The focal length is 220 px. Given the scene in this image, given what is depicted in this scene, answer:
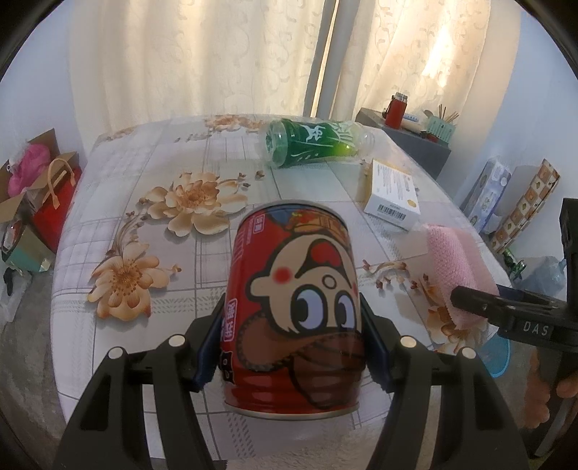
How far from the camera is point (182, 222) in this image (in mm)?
203

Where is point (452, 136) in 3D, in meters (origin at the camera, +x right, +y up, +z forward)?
(1.011, 0.619, 0.996)

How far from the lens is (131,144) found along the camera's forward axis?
31.5cm

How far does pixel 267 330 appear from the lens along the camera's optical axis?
0.072m

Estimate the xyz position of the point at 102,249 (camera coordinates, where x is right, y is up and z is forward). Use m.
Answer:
(-0.185, -0.013, 0.162)

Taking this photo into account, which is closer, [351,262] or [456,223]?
[351,262]

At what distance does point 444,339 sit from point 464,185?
1.332 meters

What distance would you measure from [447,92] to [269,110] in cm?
111.3

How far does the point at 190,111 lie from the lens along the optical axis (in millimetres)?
827

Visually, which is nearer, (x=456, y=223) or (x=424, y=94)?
(x=456, y=223)

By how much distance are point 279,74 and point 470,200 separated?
4.235 ft

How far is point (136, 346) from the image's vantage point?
4.58 inches

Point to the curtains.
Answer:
[202,54]

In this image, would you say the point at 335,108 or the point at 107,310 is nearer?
the point at 107,310

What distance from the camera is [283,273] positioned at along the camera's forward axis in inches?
3.28

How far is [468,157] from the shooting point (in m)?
0.924

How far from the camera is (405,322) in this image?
162mm
